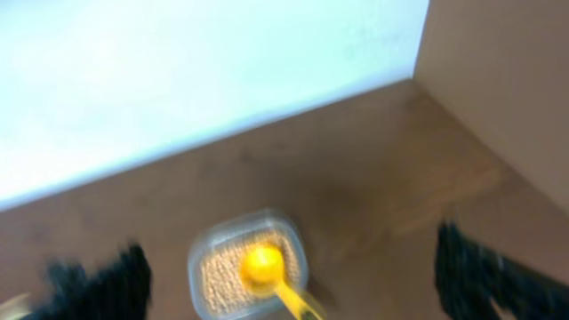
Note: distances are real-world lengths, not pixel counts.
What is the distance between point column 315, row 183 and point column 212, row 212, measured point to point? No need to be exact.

20 cm

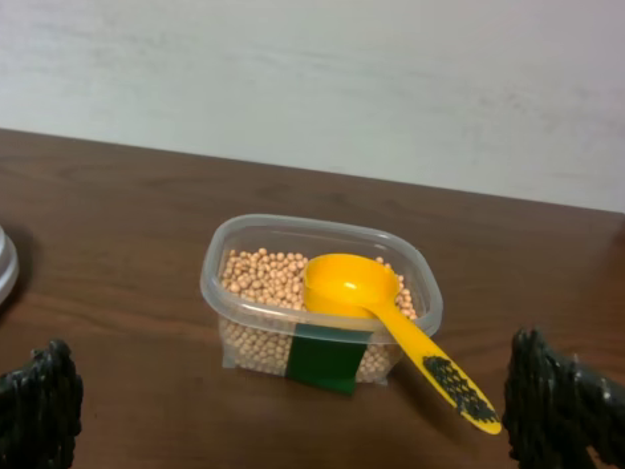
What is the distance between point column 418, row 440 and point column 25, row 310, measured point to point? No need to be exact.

29 cm

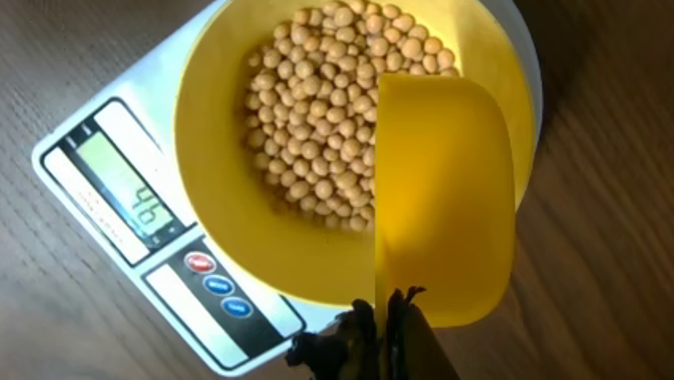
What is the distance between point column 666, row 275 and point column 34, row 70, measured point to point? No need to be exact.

34 cm

